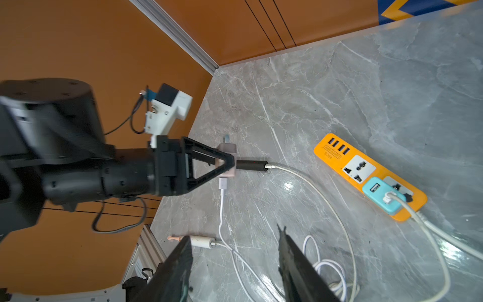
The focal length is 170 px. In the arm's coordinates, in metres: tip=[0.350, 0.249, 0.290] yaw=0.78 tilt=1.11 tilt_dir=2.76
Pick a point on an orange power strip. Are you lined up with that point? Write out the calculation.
Orange power strip: at (354, 166)
Where the gripper would land if lowered vertically: (341, 246)
Error right in the picture ≈ 0.055 m
Error up in the picture ≈ 0.109 m
Picture right, in the arm's axes = (cos(yaw), sin(yaw)) = (cos(0.78), sin(0.78)) = (0.711, 0.703)
Picture up, in the arm's axes = (-sin(yaw), cos(yaw)) = (-0.703, 0.711)
Move = error right × picture right + error up × picture up = 0.055 × (0.711, 0.703) + 0.109 × (-0.703, 0.711) = (-0.038, 0.116) m
New position = tip + move = (0.350, 0.249) + (-0.038, 0.116) = (0.312, 0.365) m
Distance to move = √((-0.038)² + 0.116²) = 0.122 m
Lined up (within 0.02 m)? 0.122 ≥ 0.02, so no
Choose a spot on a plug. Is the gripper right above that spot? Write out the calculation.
Plug: at (378, 191)
Where the gripper would land if lowered vertically: (341, 246)
Error right in the picture ≈ 0.072 m
Error up in the picture ≈ 0.058 m
Picture right, in the arm's axes = (cos(yaw), sin(yaw)) = (cos(0.78), sin(0.78)) = (0.711, 0.703)
Picture up, in the arm's axes = (-sin(yaw), cos(yaw)) = (-0.703, 0.711)
Move = error right × picture right + error up × picture up = 0.072 × (0.711, 0.703) + 0.058 × (-0.703, 0.711) = (0.010, 0.092) m
New position = tip + move = (0.350, 0.249) + (0.010, 0.092) = (0.360, 0.341) m
Distance to move = √(0.010² + 0.092²) = 0.093 m
Lined up (within 0.02 m)? 0.093 ≥ 0.02, so no
